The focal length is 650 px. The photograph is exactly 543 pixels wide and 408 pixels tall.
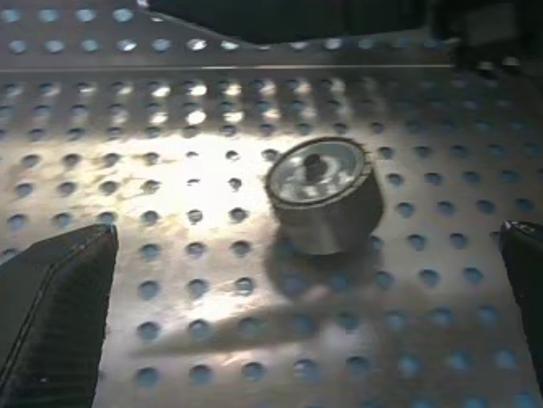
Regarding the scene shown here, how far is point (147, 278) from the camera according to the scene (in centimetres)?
19.5

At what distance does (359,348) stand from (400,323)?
0.054 ft

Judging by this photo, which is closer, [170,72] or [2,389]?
[2,389]

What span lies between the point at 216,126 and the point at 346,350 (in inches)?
4.04

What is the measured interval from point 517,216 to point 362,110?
0.072 meters

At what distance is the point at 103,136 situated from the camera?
0.773 feet

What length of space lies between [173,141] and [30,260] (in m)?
0.158

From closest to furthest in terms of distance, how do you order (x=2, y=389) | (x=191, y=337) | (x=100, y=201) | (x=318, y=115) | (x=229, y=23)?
(x=2, y=389)
(x=229, y=23)
(x=191, y=337)
(x=100, y=201)
(x=318, y=115)

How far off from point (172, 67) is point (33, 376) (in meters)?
0.212

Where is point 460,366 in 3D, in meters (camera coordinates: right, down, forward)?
(0.053, 0.045, 0.183)

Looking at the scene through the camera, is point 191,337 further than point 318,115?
No

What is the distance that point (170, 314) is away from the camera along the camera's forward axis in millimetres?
186

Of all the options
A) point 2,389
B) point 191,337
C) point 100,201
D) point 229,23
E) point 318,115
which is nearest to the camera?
point 2,389

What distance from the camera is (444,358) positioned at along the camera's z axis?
183 mm

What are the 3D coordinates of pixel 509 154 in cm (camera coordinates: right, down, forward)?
(9.0, -1.9, 24.5)

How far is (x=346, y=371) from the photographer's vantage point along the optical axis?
0.178 m

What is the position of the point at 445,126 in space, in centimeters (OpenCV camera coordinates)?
(6.9, -3.1, 25.5)

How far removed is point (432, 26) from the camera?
0.145 m

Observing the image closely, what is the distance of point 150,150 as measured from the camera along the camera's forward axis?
0.232 meters

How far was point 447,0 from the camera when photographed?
0.135 metres

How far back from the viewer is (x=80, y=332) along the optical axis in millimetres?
82

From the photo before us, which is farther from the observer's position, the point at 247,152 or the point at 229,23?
the point at 247,152

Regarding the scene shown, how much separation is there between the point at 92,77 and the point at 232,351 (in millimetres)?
136
